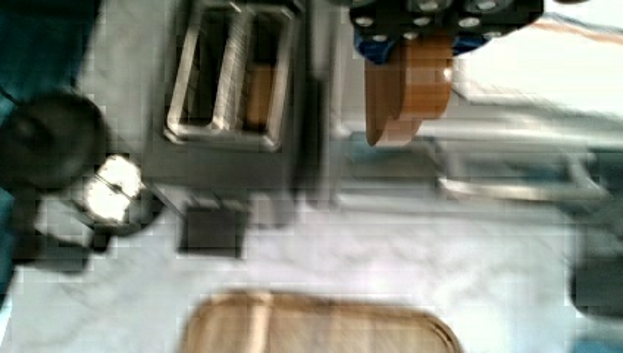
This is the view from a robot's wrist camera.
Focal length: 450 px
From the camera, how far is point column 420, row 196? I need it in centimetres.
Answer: 48.5 cm
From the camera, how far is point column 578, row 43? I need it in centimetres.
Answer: 37.7 cm
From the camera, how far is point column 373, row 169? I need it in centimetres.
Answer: 45.0 cm
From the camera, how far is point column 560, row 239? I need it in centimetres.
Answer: 56.6 cm
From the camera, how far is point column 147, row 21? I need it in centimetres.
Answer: 63.5 cm
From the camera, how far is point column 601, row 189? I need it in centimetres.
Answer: 37.3 cm
